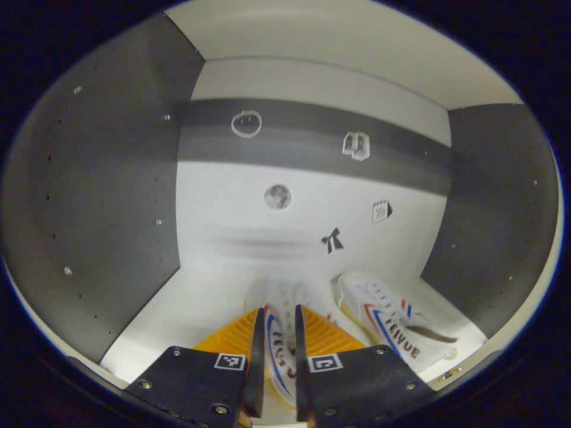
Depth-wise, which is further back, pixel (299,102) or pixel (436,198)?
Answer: Pixel (436,198)
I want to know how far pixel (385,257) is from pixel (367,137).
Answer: 26.4 cm
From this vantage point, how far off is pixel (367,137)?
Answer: 26.6 cm
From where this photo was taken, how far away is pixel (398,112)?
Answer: 24.8 cm
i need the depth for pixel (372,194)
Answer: 29.9 cm
